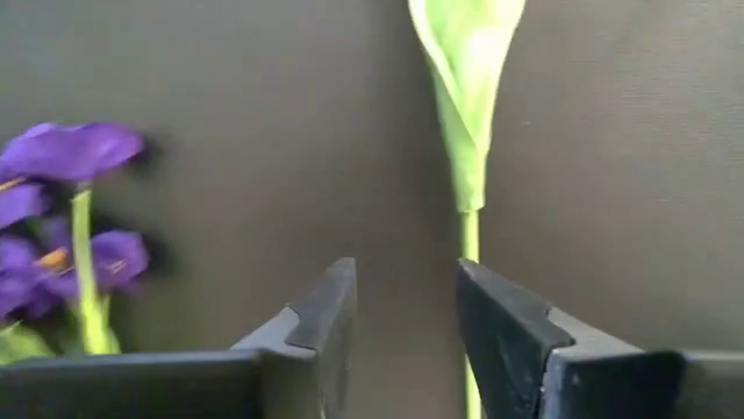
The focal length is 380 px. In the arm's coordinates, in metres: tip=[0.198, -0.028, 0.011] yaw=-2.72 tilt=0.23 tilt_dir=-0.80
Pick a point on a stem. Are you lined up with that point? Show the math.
Stem: pixel (469, 217)
Spot straight below the gripper: (413, 252)
Error right in the image: about 0.019 m
Error up in the image: about 0.012 m
Image right, in the arm's axes = (cos(yaw), sin(yaw)) = (cos(-2.72), sin(-2.72)) = (-0.912, -0.409)
Image up, in the arm's axes = (-sin(yaw), cos(yaw)) = (0.409, -0.912)
Move = error right * image right + error up * image up = 0.019 * (-0.912, -0.409) + 0.012 * (0.409, -0.912) = (-0.012, -0.019) m
New position = tip + move = (0.198, -0.028) + (-0.012, -0.019) = (0.186, -0.047) m
Distance to move = sqrt((-0.012)^2 + (-0.019)^2) = 0.022 m
Lined up (within 0.02 m)? 0.022 >= 0.02, so no
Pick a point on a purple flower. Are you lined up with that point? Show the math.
Purple flower: pixel (63, 153)
Spot straight below the gripper: (413, 252)
Error right in the image: about -0.108 m
Error up in the image: about 0.034 m
Image right, in the arm's axes = (cos(yaw), sin(yaw)) = (cos(-2.72), sin(-2.72)) = (-0.912, -0.409)
Image up, in the arm's axes = (-sin(yaw), cos(yaw)) = (0.409, -0.912)
Move = error right * image right + error up * image up = -0.108 * (-0.912, -0.409) + 0.034 * (0.409, -0.912) = (0.112, 0.013) m
New position = tip + move = (0.198, -0.028) + (0.112, 0.013) = (0.310, -0.015) m
Distance to move = sqrt(0.112^2 + 0.013^2) = 0.113 m
Lined up (within 0.02 m)? 0.113 >= 0.02, so no
